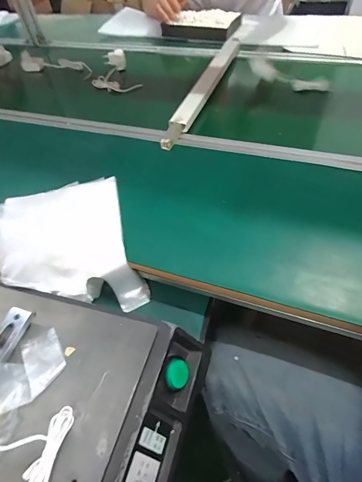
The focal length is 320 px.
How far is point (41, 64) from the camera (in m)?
0.964
